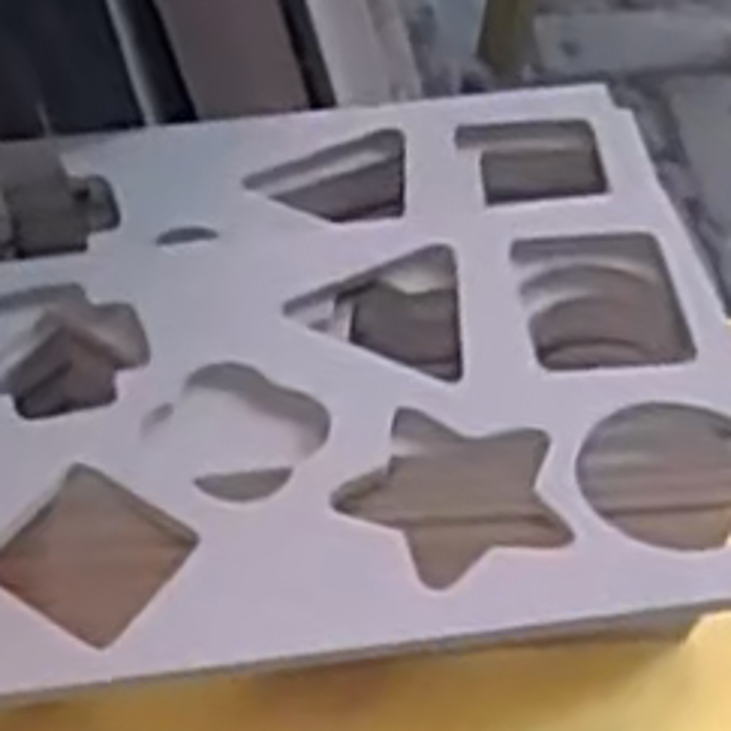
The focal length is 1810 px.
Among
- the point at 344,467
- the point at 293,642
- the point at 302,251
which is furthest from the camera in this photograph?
the point at 302,251

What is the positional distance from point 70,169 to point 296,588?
7.86 inches

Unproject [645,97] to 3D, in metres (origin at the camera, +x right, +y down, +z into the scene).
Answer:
(0.256, -0.244, 1.749)

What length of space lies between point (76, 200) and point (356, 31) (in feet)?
1.233

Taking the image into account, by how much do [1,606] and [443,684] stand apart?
172 millimetres

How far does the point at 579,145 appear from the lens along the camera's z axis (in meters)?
0.616

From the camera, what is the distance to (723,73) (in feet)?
5.836

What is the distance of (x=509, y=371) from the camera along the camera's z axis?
0.527 metres

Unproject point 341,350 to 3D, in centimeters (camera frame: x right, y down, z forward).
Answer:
(-0.7, -0.4, 53.4)

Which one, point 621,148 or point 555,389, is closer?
point 555,389

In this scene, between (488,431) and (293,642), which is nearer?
(293,642)

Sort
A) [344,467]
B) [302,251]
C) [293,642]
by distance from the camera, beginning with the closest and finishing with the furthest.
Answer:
[293,642], [344,467], [302,251]

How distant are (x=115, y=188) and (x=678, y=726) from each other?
0.812 feet

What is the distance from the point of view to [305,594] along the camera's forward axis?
46.2 cm

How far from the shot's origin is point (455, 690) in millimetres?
573

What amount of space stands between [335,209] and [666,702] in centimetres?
19.1

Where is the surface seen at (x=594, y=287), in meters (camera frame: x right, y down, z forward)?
(0.068, -0.023, 0.563)

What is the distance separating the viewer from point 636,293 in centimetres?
56.3

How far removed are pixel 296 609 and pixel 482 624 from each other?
4.8 cm

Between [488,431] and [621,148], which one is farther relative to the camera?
[621,148]

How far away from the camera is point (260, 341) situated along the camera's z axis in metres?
0.537

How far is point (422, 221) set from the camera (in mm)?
580

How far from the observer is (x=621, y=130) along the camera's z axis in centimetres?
61.9
